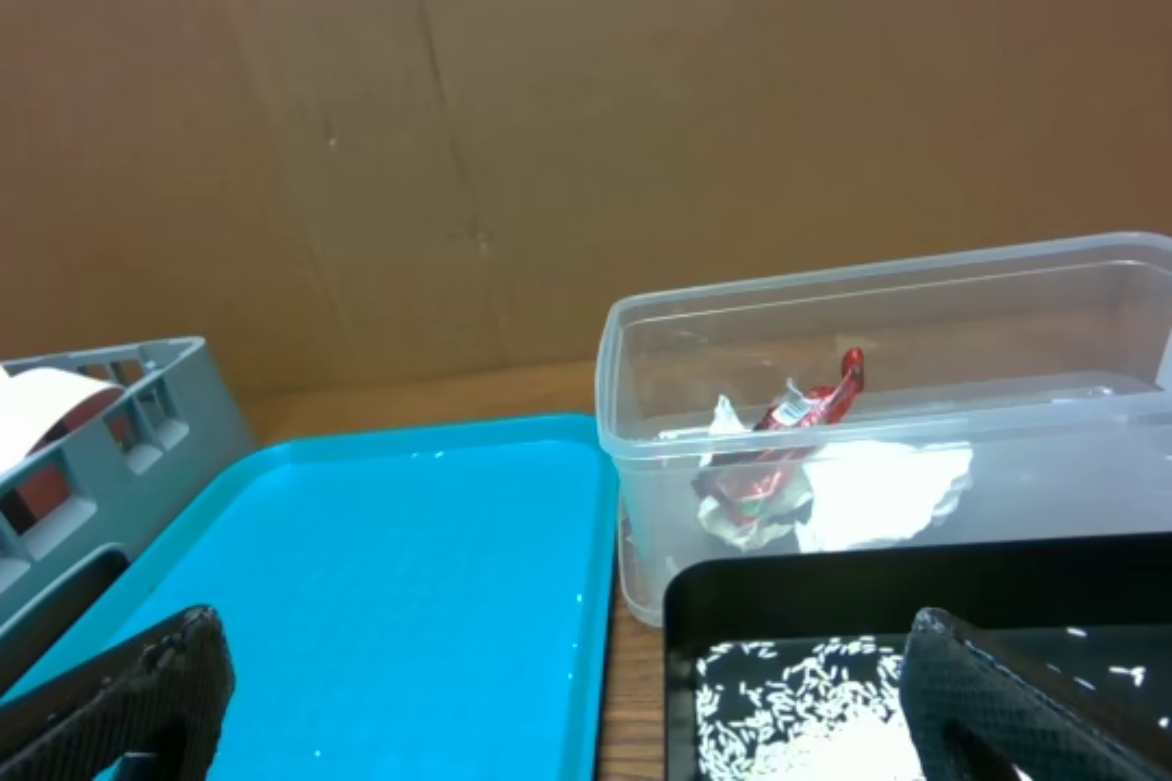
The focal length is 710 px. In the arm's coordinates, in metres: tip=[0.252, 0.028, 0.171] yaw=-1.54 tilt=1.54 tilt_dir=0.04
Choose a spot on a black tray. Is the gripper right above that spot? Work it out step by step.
Black tray: at (1144, 578)
Going straight down, the gripper lands: below the picture
Gap right in the picture ≈ 0.207 m
Gap up in the picture ≈ 0.146 m
Picture right, in the arm's axes = (cos(yaw), sin(yaw)) = (cos(-1.54), sin(-1.54)) = (0.031, -1.000)
Picture up, in the arm's axes = (-sin(yaw), cos(yaw)) = (1.000, 0.031)
Move = gap right × picture right + gap up × picture up = 0.207 × (0.031, -1.000) + 0.146 × (1.000, 0.031) = (0.152, -0.202) m
Goal = tip + move = (0.252, 0.028) + (0.152, -0.202) = (0.404, -0.174) m
Distance to move = √(0.152² + (-0.202)²) = 0.253 m
Lined up (within 0.02 m)? 0.253 ≥ 0.02, so no
